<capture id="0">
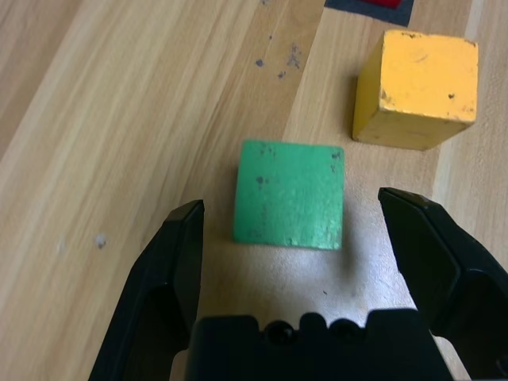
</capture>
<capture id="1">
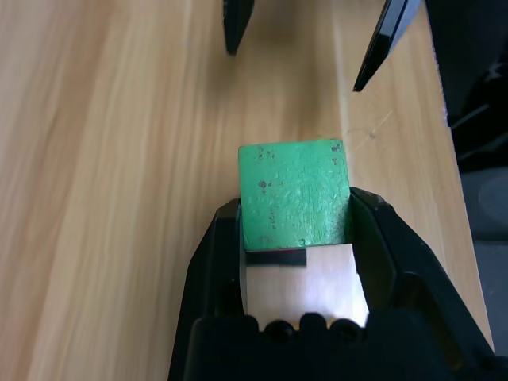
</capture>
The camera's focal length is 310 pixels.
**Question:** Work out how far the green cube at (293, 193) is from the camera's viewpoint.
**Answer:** 11.9 cm from the camera.

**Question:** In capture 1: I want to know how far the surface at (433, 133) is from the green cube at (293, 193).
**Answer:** approx 20.1 cm

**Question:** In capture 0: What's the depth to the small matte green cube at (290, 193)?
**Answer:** It's about 12.1 cm away.

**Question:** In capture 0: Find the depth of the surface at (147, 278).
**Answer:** Maybe 7.7 cm.

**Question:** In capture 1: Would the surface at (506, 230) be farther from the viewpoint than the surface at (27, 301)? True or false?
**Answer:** true

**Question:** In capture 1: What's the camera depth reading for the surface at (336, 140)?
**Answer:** 12.3 cm or so.

